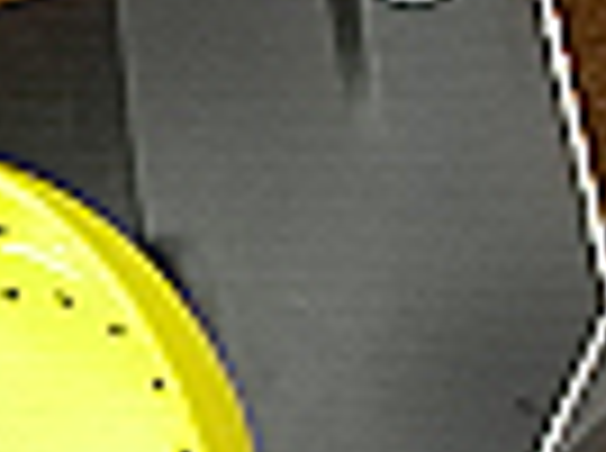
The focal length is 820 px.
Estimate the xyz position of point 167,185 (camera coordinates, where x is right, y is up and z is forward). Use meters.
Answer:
(-0.077, 0.023, 0.455)

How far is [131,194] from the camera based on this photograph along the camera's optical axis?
18.51 inches

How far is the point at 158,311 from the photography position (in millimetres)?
142

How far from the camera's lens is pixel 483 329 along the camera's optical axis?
15.93 inches

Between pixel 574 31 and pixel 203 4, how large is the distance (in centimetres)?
36.1

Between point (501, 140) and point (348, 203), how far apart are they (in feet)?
0.260

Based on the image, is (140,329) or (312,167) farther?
(312,167)

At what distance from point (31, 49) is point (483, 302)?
332 millimetres

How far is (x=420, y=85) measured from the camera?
427 mm

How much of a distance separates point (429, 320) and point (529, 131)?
0.103 m

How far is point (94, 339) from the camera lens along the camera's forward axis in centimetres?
15.9

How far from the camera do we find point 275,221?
437 millimetres

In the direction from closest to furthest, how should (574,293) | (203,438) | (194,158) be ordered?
(203,438) → (574,293) → (194,158)

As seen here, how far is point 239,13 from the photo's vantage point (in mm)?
457

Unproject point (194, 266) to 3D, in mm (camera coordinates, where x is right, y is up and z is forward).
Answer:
(-59, -22, 442)

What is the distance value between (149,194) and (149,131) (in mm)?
38

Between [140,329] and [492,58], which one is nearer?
[140,329]

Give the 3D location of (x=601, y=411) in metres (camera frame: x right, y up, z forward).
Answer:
(0.131, -0.083, 0.400)

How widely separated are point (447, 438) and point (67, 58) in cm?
32.2

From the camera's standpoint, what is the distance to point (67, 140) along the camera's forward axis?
1.629ft

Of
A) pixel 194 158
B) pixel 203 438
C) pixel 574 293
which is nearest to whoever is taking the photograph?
pixel 203 438

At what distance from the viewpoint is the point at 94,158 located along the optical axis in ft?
1.598
